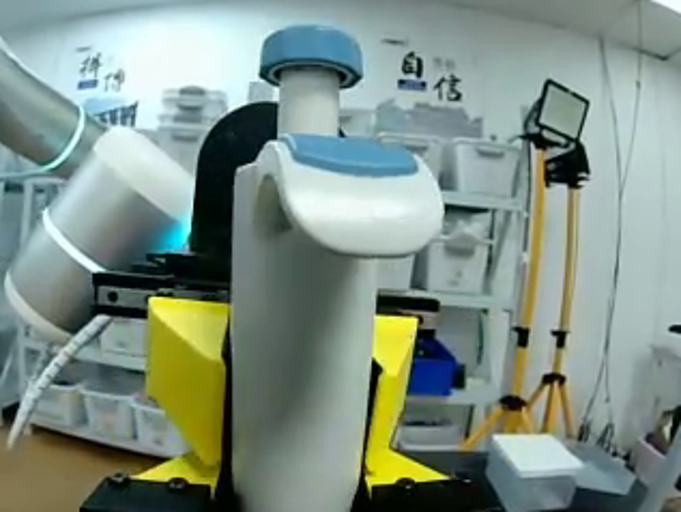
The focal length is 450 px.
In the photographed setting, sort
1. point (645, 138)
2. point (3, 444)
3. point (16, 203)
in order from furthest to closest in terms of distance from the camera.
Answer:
point (645, 138) > point (16, 203) > point (3, 444)

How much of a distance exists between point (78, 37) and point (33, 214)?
53.79 inches

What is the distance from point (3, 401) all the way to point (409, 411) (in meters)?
2.225

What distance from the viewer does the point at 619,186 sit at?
2.354 meters

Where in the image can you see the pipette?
(321, 356)

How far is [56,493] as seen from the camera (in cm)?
142.5

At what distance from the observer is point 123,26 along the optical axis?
7.956ft

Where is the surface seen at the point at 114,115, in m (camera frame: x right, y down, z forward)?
(-1.335, -0.867, 2.399)

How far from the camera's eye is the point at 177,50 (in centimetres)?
241.2

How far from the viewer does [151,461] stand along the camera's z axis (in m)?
1.913

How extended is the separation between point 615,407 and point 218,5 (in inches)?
136.54

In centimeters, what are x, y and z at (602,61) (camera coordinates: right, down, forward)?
(170.6, -124.7, 236.9)

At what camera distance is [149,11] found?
7.951 feet

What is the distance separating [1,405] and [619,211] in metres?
3.722

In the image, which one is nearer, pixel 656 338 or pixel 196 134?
pixel 196 134

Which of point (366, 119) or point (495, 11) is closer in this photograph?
point (366, 119)

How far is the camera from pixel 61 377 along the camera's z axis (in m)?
2.068

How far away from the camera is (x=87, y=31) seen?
243.0 centimetres
